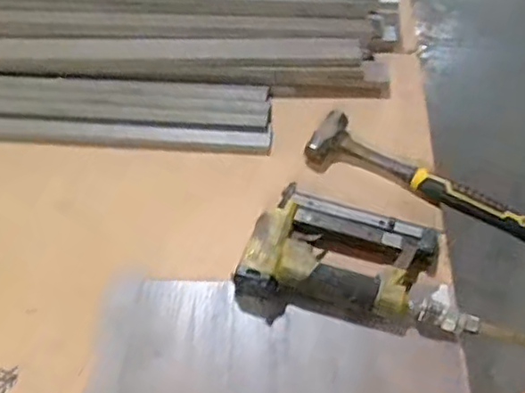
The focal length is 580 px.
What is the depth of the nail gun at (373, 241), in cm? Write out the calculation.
Edges: (232, 275), (482, 324)
Actual size ≈ 26.9 cm
Size in the image = √((482 - 232)² + (324 - 275)²) = 255 px
Distance = focal length · actual size / size in the image = 580 · 26.9 / 255 = 61.2 cm
